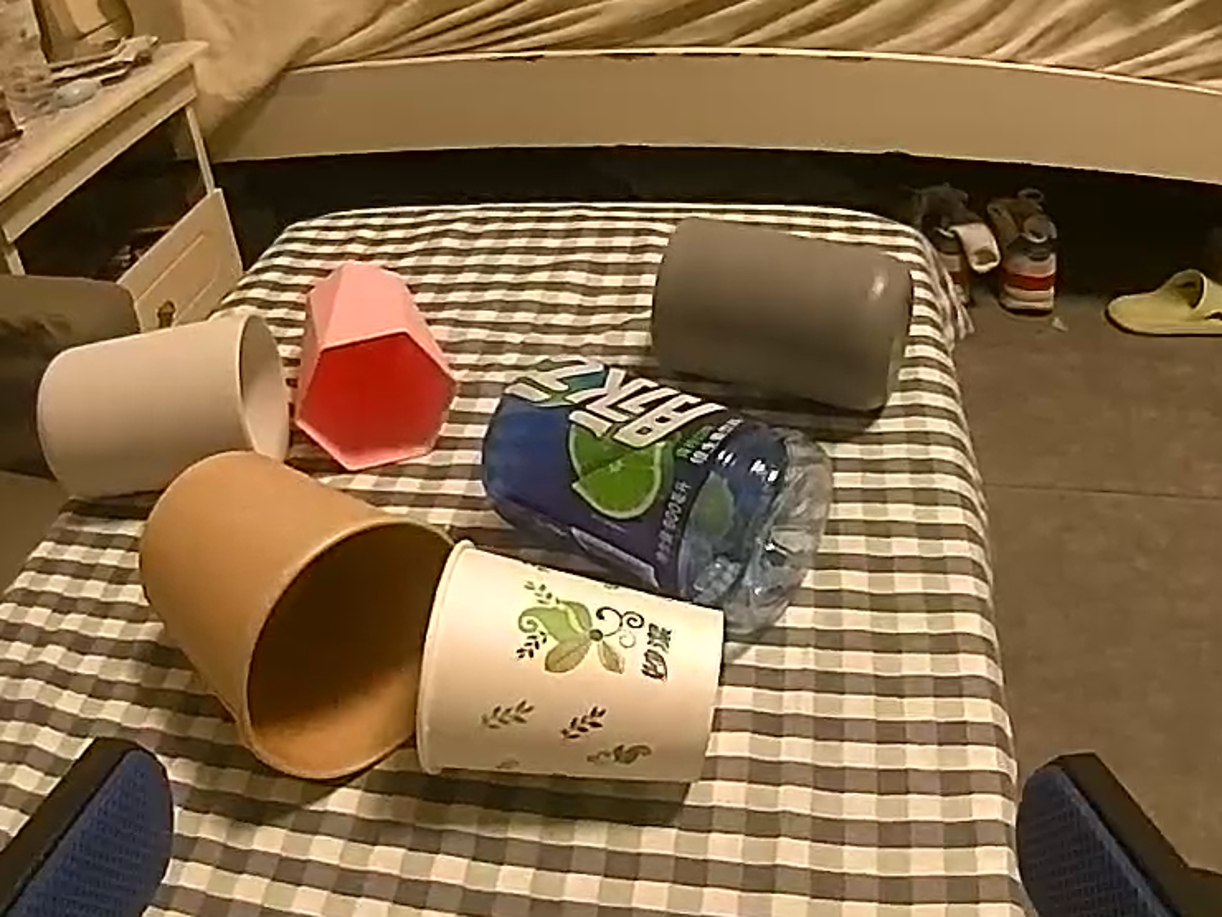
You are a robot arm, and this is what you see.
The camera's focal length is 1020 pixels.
For the white leaf-printed paper cup @ (x=577, y=671), the width is 0.058 meters.
The width across the grey cup @ (x=778, y=311) works out to 0.067 meters.
The object referred to as the white leaf-printed paper cup @ (x=577, y=671) is roughly 0.082 meters long.
The distance separating the grey cup @ (x=778, y=311) and the blue-labelled plastic bottle @ (x=659, y=489) is roughly 0.126 meters.
The pink faceted cup @ (x=374, y=369) and the white leaf-printed paper cup @ (x=577, y=671) are 0.186 meters apart.
The white leaf-printed paper cup @ (x=577, y=671) has a depth from the camera of 0.272 meters.
